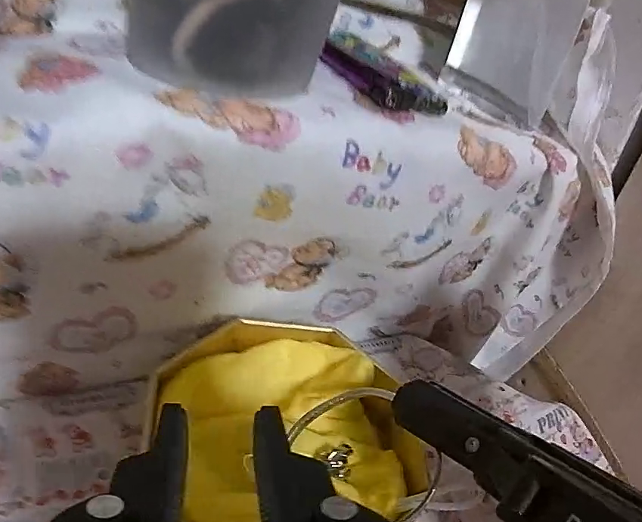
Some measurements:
Q1. The spot at (148, 517): less than 20 cm from camera? Write 1 for yes and 0 for no.
A1. 1

Q2. Which object lies further away from the lens, the spot at (556, 53) or the spot at (284, 212)?
A2. the spot at (556, 53)

Q3. I'd like the distance from the camera to the spot at (495, 186). A rough figure will do.
A3. 23 cm

Q4. From the camera, how far is the spot at (11, 48)? A rough figure will do.
A4. 14 cm

Q5. Find the distance between the spot at (37, 271) and the camera. A rough figure will do.
A5. 14 cm

Q6. I want to know how far the spot at (513, 242) is from the camera. A rough figure will do.
A6. 28 cm

Q7. I want to know how far the spot at (556, 53) is from the spot at (513, 242). A rough figure will do.
A7. 12 cm

